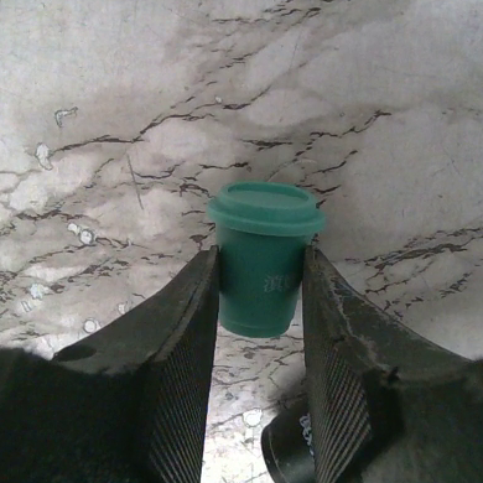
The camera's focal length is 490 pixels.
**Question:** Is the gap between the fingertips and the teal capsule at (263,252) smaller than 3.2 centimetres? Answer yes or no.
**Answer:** yes

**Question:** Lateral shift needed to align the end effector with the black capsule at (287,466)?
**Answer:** Laterally, the black capsule at (287,466) lies away from the gripper tips by 0.5 inches to the right.

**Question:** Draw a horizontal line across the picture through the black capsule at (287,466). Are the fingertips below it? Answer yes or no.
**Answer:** No.

